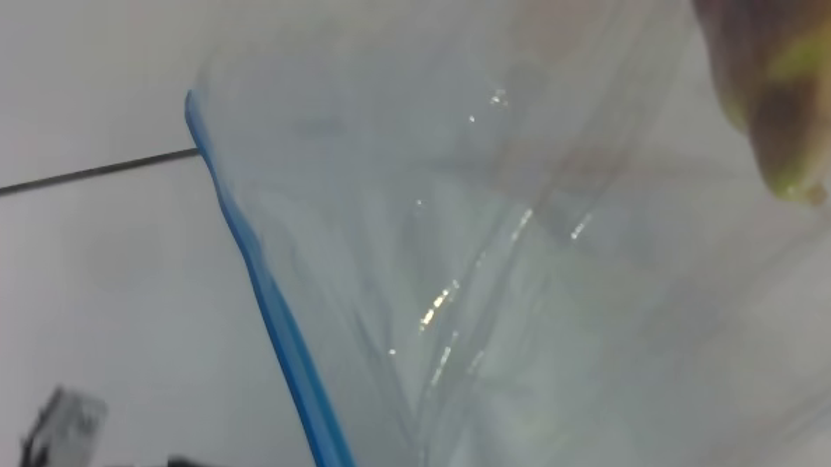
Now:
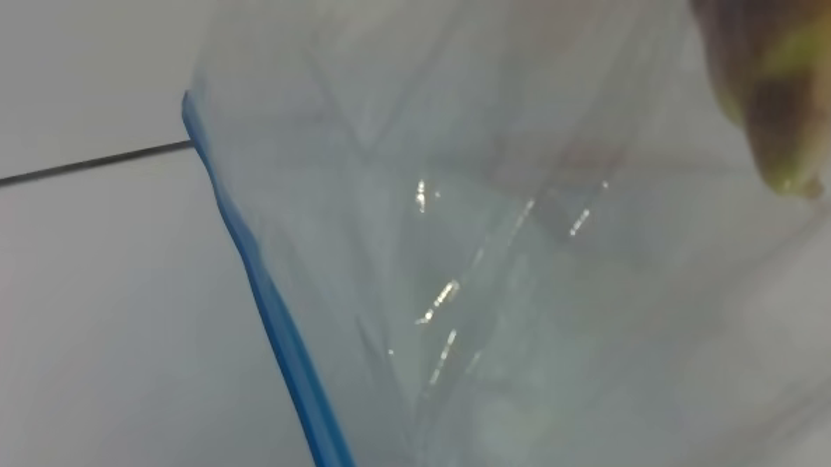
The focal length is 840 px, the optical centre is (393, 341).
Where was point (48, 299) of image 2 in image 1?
[58, 305]
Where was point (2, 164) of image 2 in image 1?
[13, 170]
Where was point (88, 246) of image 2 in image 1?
[98, 252]
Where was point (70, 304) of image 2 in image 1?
[80, 309]
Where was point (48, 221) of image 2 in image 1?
[58, 227]
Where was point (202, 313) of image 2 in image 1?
[210, 319]
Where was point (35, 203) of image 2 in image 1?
[46, 209]
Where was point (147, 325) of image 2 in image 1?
[156, 330]
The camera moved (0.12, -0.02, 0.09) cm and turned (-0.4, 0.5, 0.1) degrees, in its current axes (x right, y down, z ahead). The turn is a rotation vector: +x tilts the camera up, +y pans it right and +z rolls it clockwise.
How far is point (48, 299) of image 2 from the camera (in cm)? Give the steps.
Same point in image 1: (58, 305)
Lens distortion: small
Without the rotation = (58, 305) rotated by (0.4, -0.5, -0.1) degrees = (49, 300)
Parallax in x = 49 - 48 = 1 px, too small to triangulate
Depth ≈ 80.1 cm
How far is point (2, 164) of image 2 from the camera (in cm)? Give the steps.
Same point in image 1: (13, 170)
Lens distortion: small
Without the rotation = (13, 170) rotated by (0.4, -0.5, -0.1) degrees = (3, 164)
Parallax in x = 3 - 2 = 1 px, too small to triangulate
Depth ≈ 75.5 cm
